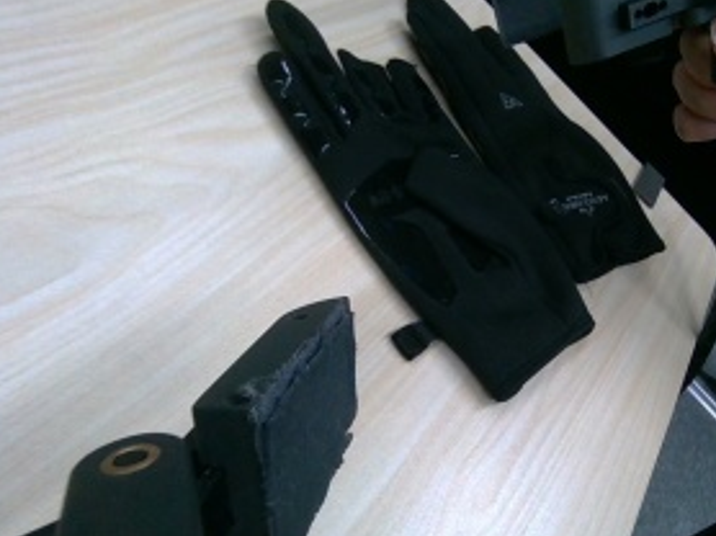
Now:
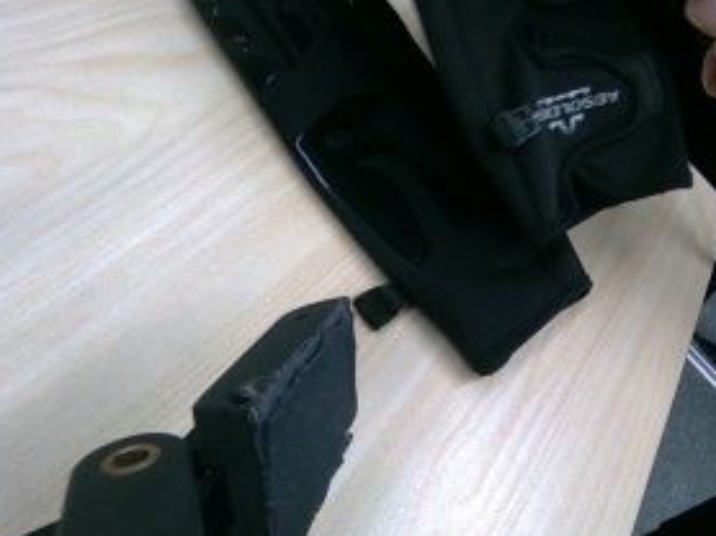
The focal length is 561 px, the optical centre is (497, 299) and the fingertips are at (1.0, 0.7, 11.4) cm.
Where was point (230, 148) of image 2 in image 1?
[292, 205]
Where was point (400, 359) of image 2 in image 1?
[429, 385]
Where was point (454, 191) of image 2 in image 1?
[476, 242]
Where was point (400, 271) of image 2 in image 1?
[429, 311]
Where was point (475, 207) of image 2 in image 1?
[493, 255]
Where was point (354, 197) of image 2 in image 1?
[391, 247]
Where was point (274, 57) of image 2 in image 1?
[328, 130]
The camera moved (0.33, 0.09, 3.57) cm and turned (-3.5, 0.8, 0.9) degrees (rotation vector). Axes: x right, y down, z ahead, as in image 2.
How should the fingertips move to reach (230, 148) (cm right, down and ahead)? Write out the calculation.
Same point in image 1: (292, 205)
Lens distortion: small
Without the rotation = (292, 205) rotated by (3.5, -0.8, -0.9) degrees = (279, 172)
Disparity in x = 279 - 230 = 49 px
Pixels from centre = 279 - 497 = -218 px
Depth = (focal length * move right - pixels from centre * move ahead) / disparity = (561 * 0.33 - (-218) * 3.57) / 49 = (185.13 - (-778.26)) / 49 = 963.39 / 49 = 19.7 cm
Right of the camera = (x - centre x) * depth / focal length = (230 - 497) * 19.7 / 561 = -9.4 cm
Down from the camera = (y - centre y) * depth / focal length = (148 - 299) * 19.7 / 561 = -5.3 cm
Offset = (right, down, depth) - fingertips = (-9.4, -5.3, 19.7) - (1.0, 0.7, 11.4) = (-10.4, -6.0, 8.3) cm
Is that point where the fingertips would close? no
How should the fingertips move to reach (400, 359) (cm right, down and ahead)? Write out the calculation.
Same point in image 1: (429, 385)
Lens distortion: small
Without the rotation = (429, 385) rotated by (3.5, -0.8, -0.9) degrees = (423, 351)
Disparity in x = 423 - 400 = 23 px
Pixels from centre = 423 - 497 = -74 px
Depth = (focal length * move right - pixels from centre * move ahead) / disparity = (561 * 0.33 - (-74) * 3.57) / 23 = (185.13 - (-264.18)) / 23 = 449.31 / 23 = 19.5 cm
Right of the camera = (x - centre x) * depth / focal length = (400 - 497) * 19.5 / 561 = -3.4 cm
Down from the camera = (y - centre y) * depth / focal length = (359 - 299) * 19.5 / 561 = 2.1 cm
Offset = (right, down, depth) - fingertips = (-3.4, 2.1, 19.5) - (1.0, 0.7, 11.4) = (-4.4, 1.4, 8.1) cm
Is that point where the fingertips would close? no
